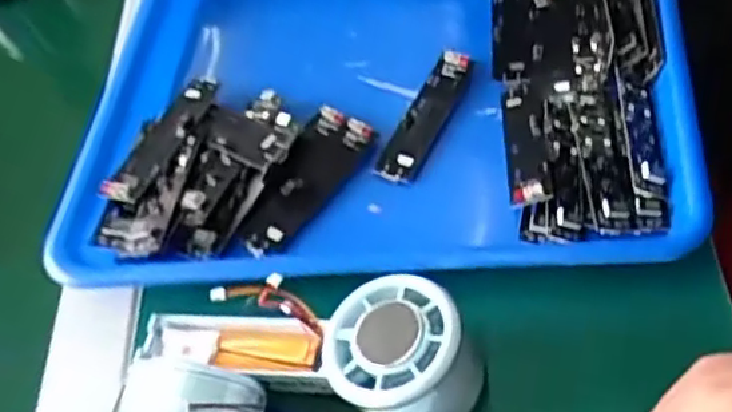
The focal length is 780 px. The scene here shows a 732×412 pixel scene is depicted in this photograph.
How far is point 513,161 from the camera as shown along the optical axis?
1.377ft

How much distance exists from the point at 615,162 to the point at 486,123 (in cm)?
8.2

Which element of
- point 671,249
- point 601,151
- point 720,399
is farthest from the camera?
point 601,151

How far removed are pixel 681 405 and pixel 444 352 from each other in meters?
0.102

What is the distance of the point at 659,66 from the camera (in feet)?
1.386

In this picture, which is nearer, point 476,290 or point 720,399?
point 720,399

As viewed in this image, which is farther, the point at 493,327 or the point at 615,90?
the point at 615,90

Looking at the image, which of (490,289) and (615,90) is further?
(615,90)

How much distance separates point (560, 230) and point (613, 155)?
2.24 inches

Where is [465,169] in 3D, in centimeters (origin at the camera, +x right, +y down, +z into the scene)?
(5.6, -2.1, 43.5)

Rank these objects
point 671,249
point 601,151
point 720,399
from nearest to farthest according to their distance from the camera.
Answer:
point 720,399 < point 671,249 < point 601,151

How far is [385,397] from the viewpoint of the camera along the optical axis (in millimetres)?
321

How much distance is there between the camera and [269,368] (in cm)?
37.1

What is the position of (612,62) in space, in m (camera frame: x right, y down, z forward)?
(0.146, -0.086, 0.445)

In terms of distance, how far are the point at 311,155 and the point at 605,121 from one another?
0.559 ft

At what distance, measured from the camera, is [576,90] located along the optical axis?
1.446 feet

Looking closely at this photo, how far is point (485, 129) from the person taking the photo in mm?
450

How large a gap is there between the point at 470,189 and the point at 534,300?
7.2 centimetres

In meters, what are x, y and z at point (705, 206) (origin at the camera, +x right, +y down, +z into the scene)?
(0.166, 0.001, 0.359)

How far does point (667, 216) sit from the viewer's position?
39.0cm

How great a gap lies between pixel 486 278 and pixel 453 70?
0.142 metres

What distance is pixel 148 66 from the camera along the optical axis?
524 mm

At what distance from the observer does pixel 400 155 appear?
1.472ft
